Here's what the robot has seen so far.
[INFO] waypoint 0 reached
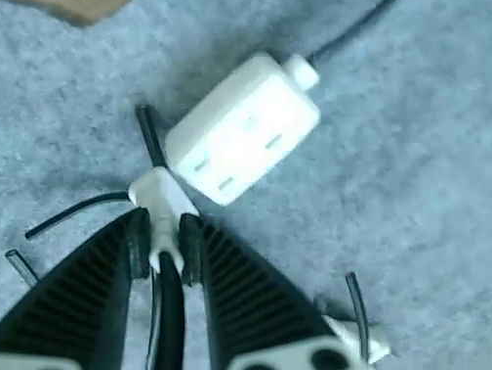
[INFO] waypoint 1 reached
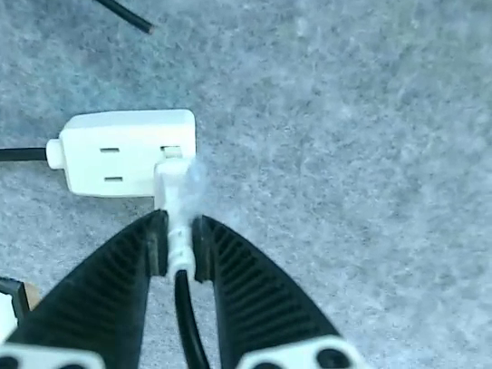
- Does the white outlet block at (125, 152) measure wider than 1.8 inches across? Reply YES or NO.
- NO
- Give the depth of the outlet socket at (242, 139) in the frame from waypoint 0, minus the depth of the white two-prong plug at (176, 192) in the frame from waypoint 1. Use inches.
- 0.8 inches
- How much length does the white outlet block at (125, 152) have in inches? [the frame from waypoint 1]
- Approx. 2.2 inches
